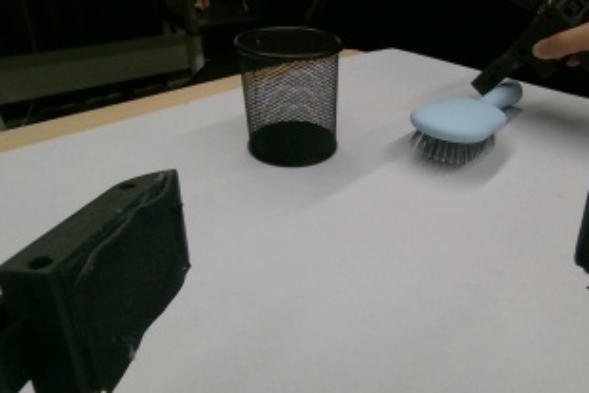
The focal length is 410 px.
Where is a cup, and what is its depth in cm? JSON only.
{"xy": [289, 97], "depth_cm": 32.4}
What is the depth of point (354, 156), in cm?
38.3
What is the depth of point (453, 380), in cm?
19.9
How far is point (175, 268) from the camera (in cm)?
8.4
